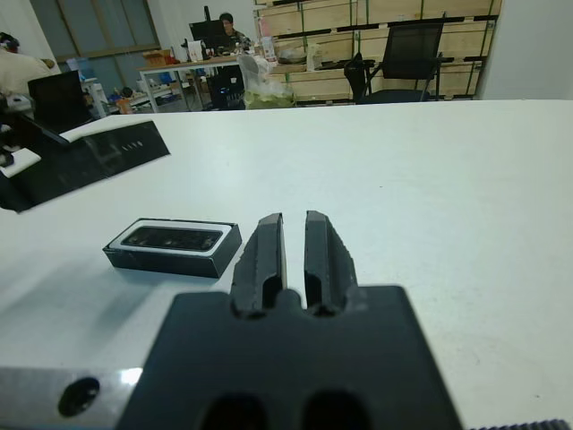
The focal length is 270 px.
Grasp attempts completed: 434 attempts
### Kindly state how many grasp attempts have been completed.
A total of 434 grasp attempts have been completed.

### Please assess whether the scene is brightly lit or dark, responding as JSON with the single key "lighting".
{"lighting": "bright"}

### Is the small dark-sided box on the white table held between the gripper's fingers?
No, the box is resting on the table to the left of the fingers.

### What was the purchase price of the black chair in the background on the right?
The photo cannot show its price.

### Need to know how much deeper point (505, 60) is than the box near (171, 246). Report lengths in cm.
approx. 162.4 cm

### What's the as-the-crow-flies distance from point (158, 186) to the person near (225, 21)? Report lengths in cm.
approx. 382.4 cm

